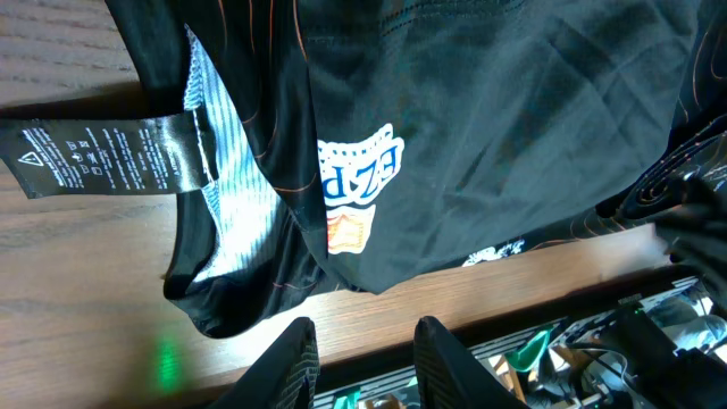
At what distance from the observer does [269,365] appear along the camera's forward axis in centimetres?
6.7

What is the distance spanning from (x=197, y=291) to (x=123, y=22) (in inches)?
4.80

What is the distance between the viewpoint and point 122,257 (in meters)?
0.149

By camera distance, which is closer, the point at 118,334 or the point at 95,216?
the point at 95,216

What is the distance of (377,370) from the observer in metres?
0.319

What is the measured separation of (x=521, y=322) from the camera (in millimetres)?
389

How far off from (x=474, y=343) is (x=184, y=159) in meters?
0.326

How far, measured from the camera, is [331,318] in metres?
0.252

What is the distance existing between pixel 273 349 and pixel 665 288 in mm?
584

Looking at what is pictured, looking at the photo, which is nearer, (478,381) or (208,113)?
(478,381)

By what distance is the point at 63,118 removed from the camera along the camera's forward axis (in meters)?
0.105

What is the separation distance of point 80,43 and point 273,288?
0.127 m

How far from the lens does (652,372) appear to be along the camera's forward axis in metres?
0.405

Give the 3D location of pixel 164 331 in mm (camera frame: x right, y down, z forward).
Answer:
(-107, 67, 193)

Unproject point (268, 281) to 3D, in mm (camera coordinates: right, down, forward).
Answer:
(-49, 38, 186)

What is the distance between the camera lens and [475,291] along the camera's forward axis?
312 mm

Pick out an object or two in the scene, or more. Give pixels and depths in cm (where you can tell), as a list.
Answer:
- black care label (108,153): 11.2 cm
- shirt (489,125)

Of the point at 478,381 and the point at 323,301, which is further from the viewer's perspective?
the point at 323,301
